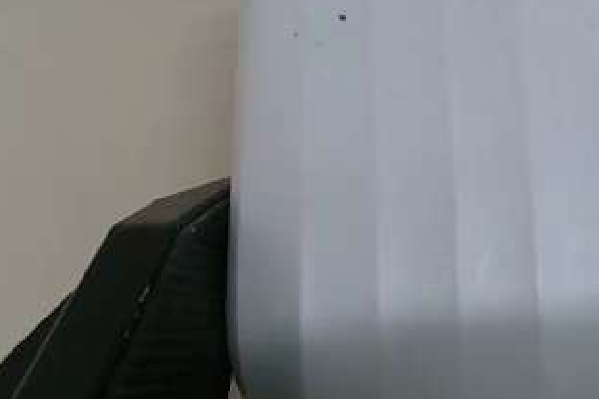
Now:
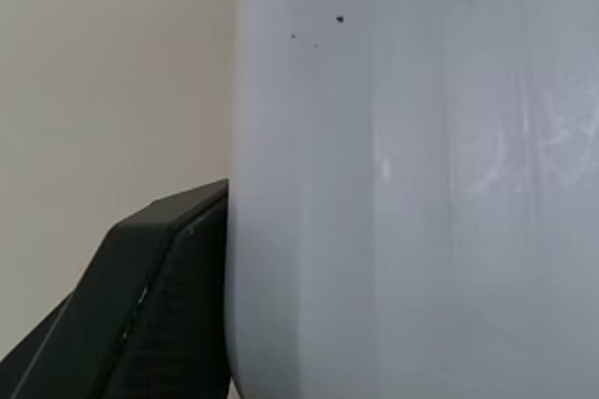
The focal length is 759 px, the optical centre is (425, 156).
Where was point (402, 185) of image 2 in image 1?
moved
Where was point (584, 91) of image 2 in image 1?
moved
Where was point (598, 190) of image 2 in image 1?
moved
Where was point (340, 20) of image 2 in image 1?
moved
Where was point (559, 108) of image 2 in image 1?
moved
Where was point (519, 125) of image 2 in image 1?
moved
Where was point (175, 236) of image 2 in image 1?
on the gripper
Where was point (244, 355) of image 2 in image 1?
on the gripper
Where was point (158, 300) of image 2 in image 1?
on the gripper
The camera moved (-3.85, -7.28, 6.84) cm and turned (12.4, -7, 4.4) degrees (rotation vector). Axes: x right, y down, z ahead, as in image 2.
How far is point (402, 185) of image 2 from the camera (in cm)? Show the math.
In image 1: it moved, so can't triangulate
Estimated depth ~ 7.7 cm
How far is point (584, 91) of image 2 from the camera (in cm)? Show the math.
In image 1: it moved, so can't triangulate
Estimated depth ~ 7.9 cm
